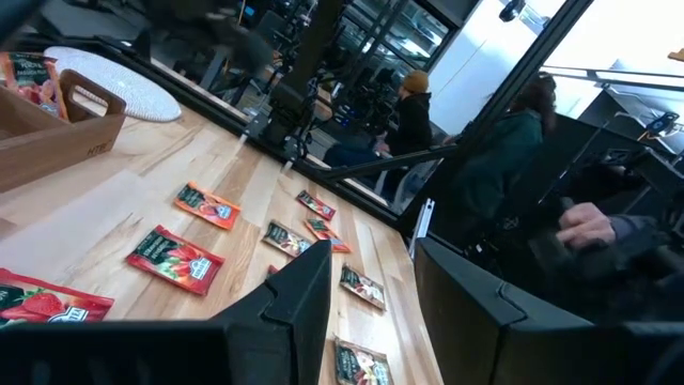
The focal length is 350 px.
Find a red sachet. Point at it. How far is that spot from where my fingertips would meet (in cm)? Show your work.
Where the fingertips would meet: at (376, 256), depth ~ 11.0 cm
Red sachet: at (165, 255), depth ~ 32.6 cm
Ahead = object depth - fingertip depth = 32.6 - 11.0 = 21.6 cm
Right of the fingertips ~ -18.0 cm
Down from the fingertips ~ 3.7 cm
Straight-line distance = sqrt(ahead**2 + right**2 + down**2) = sqrt(21.6**2 + (-18.0)**2 + 3.7**2) = 28.4 cm
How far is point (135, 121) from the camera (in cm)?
51.3
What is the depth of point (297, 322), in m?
0.062
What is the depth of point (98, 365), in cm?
3.5
